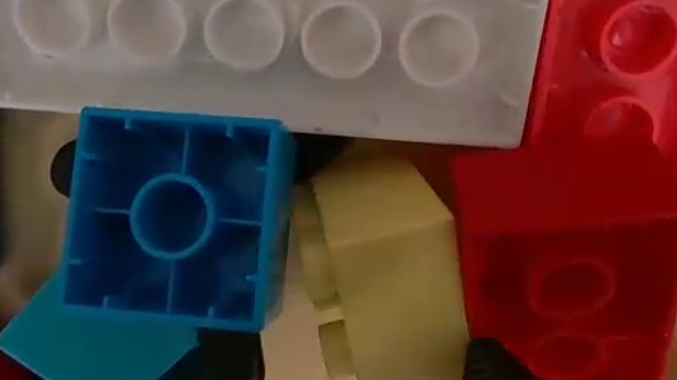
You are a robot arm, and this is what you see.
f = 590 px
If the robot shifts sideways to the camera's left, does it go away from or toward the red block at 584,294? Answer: away from
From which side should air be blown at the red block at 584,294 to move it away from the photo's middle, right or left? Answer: left
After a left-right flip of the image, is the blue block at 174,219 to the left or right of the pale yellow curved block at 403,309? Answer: right
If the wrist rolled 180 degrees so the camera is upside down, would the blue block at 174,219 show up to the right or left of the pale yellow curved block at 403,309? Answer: right
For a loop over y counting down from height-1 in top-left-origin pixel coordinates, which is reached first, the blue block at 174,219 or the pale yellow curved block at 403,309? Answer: the pale yellow curved block
